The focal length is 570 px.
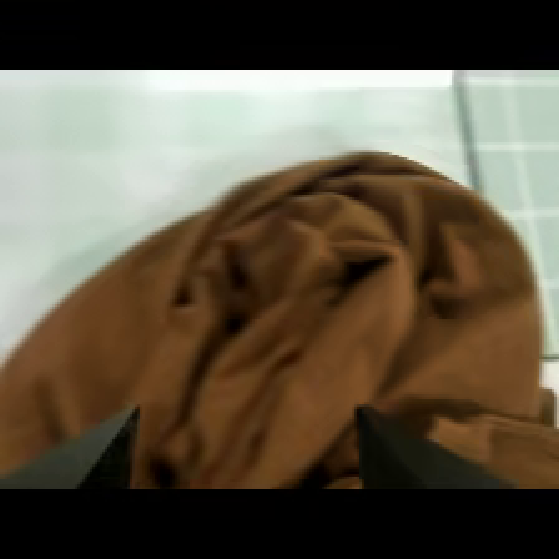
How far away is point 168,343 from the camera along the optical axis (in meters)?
0.302

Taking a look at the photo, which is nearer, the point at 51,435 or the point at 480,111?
the point at 51,435

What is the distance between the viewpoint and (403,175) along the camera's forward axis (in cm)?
35.4

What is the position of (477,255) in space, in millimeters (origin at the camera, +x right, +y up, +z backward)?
(141, 33, -344)

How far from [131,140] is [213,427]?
0.178 m

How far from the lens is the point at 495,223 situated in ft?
1.149

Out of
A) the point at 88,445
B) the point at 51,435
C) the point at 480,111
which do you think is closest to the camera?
the point at 88,445

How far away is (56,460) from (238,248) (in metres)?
0.194

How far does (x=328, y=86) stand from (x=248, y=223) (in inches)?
4.97

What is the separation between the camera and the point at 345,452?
30.3cm

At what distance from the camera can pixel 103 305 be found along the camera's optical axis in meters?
0.306

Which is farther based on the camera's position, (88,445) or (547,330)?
(547,330)

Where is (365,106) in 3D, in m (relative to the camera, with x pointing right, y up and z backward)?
(0.082, 0.137, -0.383)

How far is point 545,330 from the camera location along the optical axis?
1.224 feet

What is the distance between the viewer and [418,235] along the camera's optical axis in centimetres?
34.2

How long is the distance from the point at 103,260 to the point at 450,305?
20.4 centimetres

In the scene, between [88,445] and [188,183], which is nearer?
[88,445]

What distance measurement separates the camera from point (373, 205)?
0.344 m

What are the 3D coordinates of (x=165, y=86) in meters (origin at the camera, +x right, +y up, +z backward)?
(-0.048, 0.140, -0.357)

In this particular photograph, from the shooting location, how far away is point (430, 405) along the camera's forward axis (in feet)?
1.024

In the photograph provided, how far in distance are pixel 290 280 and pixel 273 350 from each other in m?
0.040

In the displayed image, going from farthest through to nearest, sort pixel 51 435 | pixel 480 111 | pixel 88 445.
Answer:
1. pixel 480 111
2. pixel 51 435
3. pixel 88 445

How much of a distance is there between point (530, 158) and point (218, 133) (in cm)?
22.2
